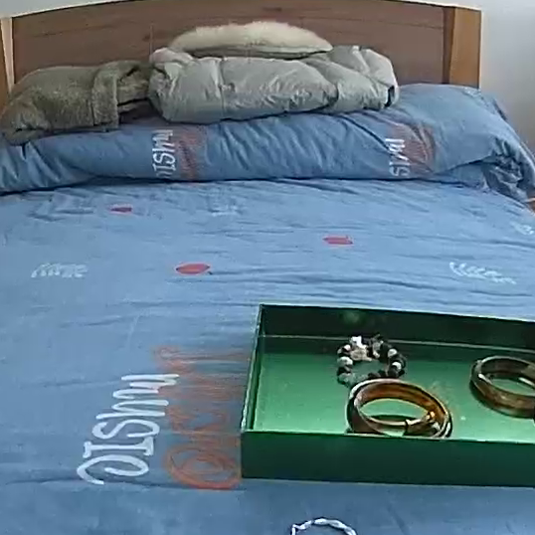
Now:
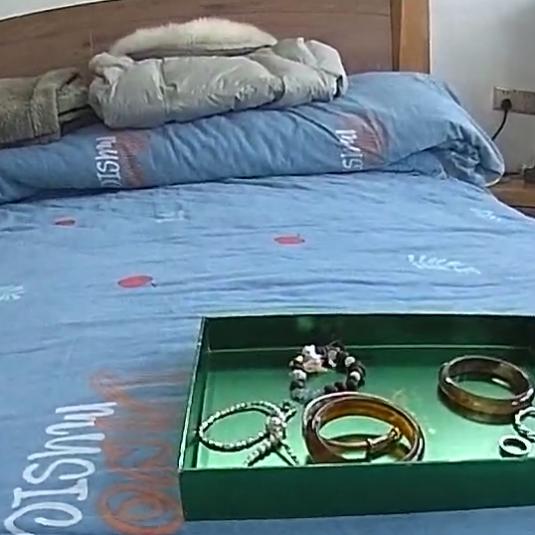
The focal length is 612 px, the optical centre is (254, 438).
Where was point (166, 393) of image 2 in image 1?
[224, 369]
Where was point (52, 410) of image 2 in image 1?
[118, 377]
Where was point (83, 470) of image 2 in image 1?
[148, 430]
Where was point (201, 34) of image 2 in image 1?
[260, 36]
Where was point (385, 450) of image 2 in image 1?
[419, 431]
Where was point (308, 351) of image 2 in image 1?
[355, 341]
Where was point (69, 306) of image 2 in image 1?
[130, 287]
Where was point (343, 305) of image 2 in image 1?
[388, 303]
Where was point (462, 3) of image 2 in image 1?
[514, 21]
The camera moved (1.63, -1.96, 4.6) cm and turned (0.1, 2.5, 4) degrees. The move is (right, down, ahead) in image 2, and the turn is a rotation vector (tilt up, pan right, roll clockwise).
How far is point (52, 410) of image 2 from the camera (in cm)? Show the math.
In image 1: (118, 377)
Lens distortion: too large to triangulate
Estimated depth ≈ 45.8 cm
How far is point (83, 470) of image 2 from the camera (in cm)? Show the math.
In image 1: (148, 430)
Lens distortion: too large to triangulate
Estimated depth ≈ 38.6 cm
